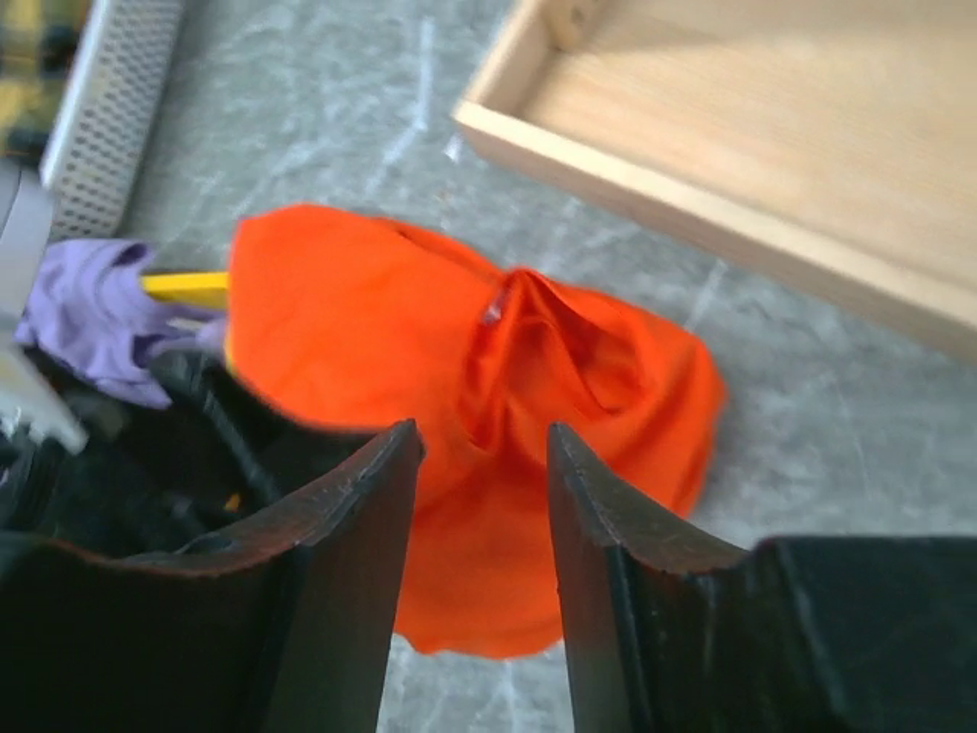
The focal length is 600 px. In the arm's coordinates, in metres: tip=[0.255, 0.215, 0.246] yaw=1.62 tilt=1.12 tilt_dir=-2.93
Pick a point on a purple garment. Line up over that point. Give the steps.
Purple garment: pixel (89, 313)
Going straight down, the gripper lands at: (617, 473)
Gap right in the picture: about -0.375 m
Gap up in the picture: about 0.116 m
Picture right, in the arm's axes = (cos(yaw), sin(yaw)) = (cos(1.62), sin(1.62)) = (-0.049, 0.999)
Picture up, in the arm's axes = (-sin(yaw), cos(yaw)) = (-0.999, -0.049)
Move = gap right * picture right + gap up * picture up = -0.375 * (-0.049, 0.999) + 0.116 * (-0.999, -0.049) = (-0.098, -0.380) m
Goal = tip + move = (0.255, 0.215) + (-0.098, -0.380) = (0.157, -0.165) m
Distance to move = sqrt((-0.098)^2 + (-0.380)^2) = 0.392 m
Lined up to begin with (within 0.02 m)? 0.392 >= 0.02, so no
